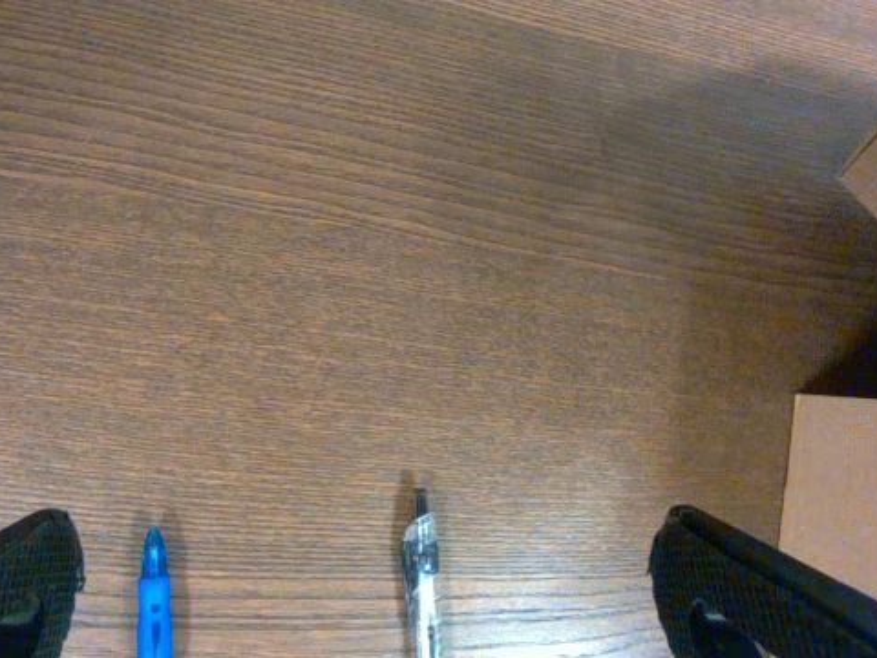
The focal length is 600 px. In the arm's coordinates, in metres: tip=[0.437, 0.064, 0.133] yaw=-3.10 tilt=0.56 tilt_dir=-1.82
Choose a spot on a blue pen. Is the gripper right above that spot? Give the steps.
Blue pen: pixel (152, 576)
Where the gripper would land: (308, 440)
Gap right in the picture: about -0.056 m
Gap up in the picture: about -0.048 m
Picture right, in the arm's axes = (cos(yaw), sin(yaw)) = (cos(-3.10), sin(-3.10)) = (-0.999, -0.042)
Picture up, in the arm's axes = (-sin(yaw), cos(yaw)) = (0.042, -0.999)
Move = gap right * picture right + gap up * picture up = -0.056 * (-0.999, -0.042) + (-0.048) * (0.042, -0.999) = (0.054, 0.050) m
Goal = tip + move = (0.437, 0.064) + (0.054, 0.050) = (0.491, 0.114) m
Length of the move = sqrt(0.054^2 + 0.050^2) = 0.074 m
Lined up (within 0.02 m)? 0.074 >= 0.02, so no
